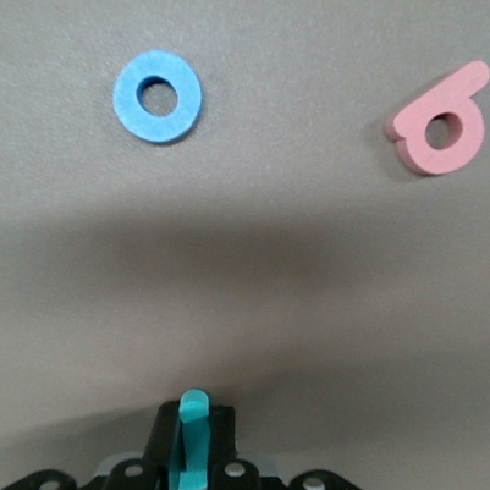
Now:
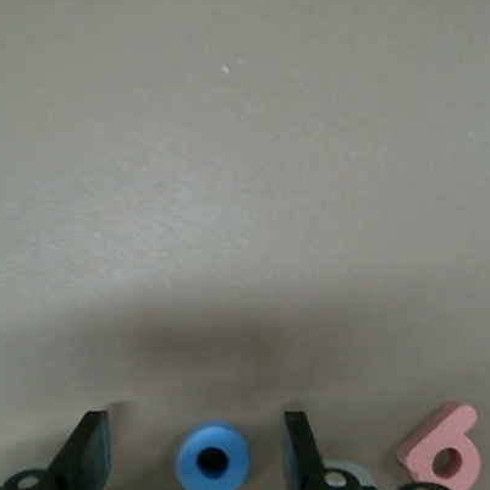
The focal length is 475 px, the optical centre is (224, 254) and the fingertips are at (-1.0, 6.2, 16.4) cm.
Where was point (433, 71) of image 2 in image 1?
out of view
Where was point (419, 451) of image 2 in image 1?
[412, 113]
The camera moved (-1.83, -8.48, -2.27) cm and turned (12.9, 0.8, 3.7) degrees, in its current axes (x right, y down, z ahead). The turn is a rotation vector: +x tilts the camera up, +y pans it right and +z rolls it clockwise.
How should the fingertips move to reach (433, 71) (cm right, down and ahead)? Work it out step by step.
In image 1: out of view, so can't triangulate
Estimated depth ~ 18.5 cm
Right of the camera = (x - centre x) * depth / focal length = (433 - 224) * 18.5 / 475 = 8.1 cm
Down from the camera = (y - centre y) * depth / focal length = (71 - 254) * 18.5 / 475 = -7.1 cm
From the fingertips = (right, down, depth) - fingertips = (8.1, -7.1, 18.5) - (-1.0, 6.2, 16.4) = (9.1, -13.3, 2.1) cm
Would the fingertips close on that exact spot? no
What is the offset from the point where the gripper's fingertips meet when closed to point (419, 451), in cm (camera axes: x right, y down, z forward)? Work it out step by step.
In image 1: (412, 113)
Lens distortion: small
Corrected for the turn = (412, 113) rotated by (-12.9, -0.8, -3.7) degrees = (391, 213)
Shift in y = 213 - 451 = -238 px
Pixels from centre = 213 - 254 = -41 px
Depth = (focal length * move down - pixels from centre * move ahead) / shift = (475 * (-8.48) - (-41) * (-2.27)) / (-238) = (-4028 - 93.07) / (-238) = -4121.07 / (-238) = 17.3 cm
Right of the camera = (x - centre x) * depth / focal length = (419 - 224) * 17.3 / 475 = 7.1 cm
Down from the camera = (y - centre y) * depth / focal length = (451 - 254) * 17.3 / 475 = 7.2 cm
From the fingertips = (right, down, depth) - fingertips = (7.1, 7.2, 17.3) - (-1.0, 6.2, 16.4) = (8.1, 1.0, 0.9) cm
Would the fingertips close on that exact spot? no
